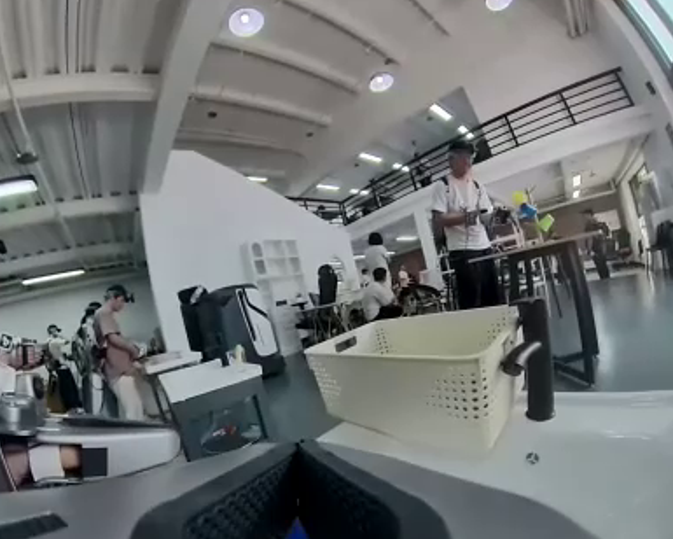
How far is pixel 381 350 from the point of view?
25.09 inches

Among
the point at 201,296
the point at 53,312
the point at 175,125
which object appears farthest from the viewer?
the point at 53,312

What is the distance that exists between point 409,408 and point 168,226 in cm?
329.9

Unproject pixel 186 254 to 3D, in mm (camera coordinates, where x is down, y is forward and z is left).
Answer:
(-241, 3112, 1930)

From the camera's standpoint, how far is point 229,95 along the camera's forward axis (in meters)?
5.33

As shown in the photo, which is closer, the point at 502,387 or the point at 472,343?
the point at 502,387

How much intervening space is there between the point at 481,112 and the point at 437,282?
381.7cm

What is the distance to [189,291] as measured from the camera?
8.954ft

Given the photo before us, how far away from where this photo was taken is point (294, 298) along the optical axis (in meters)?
4.35

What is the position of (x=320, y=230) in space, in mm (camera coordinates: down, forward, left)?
(-776, 5228, 301)

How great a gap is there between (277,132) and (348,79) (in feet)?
7.82

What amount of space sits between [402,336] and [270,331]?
7.628 ft

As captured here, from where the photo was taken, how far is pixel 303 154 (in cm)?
851.0

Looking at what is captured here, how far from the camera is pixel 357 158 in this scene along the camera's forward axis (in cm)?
792.7

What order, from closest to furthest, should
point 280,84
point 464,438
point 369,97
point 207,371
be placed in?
point 464,438 → point 207,371 → point 280,84 → point 369,97

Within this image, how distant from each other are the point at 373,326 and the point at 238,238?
11.908ft

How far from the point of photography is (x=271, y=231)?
4357 mm

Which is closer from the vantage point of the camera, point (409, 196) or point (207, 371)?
point (207, 371)

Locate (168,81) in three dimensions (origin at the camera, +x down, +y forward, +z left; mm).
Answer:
(-1284, 1384, 1034)

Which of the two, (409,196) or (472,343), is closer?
(472,343)

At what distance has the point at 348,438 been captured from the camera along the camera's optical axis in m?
0.39

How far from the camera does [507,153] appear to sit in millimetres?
4793

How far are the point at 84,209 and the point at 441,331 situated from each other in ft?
12.52
